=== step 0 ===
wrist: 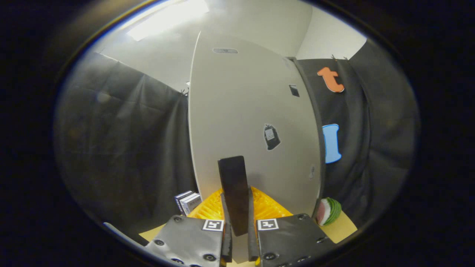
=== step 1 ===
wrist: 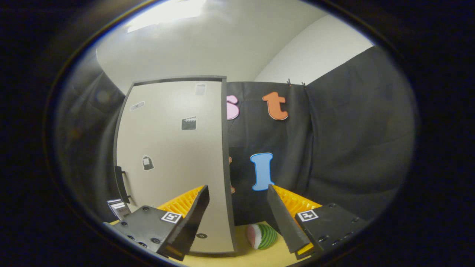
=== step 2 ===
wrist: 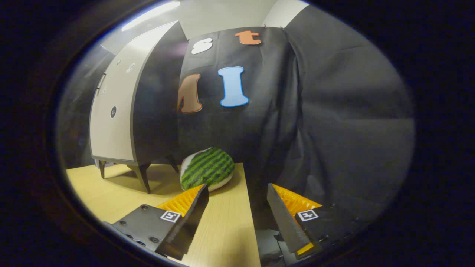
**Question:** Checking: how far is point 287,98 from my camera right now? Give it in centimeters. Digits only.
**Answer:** 65.9

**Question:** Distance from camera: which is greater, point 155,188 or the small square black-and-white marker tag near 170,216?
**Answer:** point 155,188

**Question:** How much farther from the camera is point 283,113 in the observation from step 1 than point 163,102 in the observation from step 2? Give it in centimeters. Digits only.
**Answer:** 48.0

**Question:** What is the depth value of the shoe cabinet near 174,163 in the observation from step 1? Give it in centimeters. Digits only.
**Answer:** 29.0

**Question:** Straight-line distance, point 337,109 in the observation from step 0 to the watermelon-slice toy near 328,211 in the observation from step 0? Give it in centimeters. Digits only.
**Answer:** 76.9

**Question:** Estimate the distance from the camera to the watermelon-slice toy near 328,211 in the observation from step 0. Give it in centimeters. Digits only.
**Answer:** 40.7

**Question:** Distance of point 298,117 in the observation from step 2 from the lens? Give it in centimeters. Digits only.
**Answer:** 68.1

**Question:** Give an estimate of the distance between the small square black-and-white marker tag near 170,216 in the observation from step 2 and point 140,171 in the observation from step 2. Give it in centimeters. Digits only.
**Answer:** 36.2

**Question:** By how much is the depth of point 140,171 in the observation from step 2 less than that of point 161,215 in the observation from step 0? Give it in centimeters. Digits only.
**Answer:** 27.6

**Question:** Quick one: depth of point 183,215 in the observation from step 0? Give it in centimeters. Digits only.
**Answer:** 57.9

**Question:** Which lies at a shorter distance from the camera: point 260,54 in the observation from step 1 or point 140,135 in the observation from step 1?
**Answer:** point 140,135 in the observation from step 1

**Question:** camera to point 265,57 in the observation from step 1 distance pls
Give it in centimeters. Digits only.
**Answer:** 148.4

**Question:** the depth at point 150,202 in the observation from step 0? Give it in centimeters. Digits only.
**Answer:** 53.8

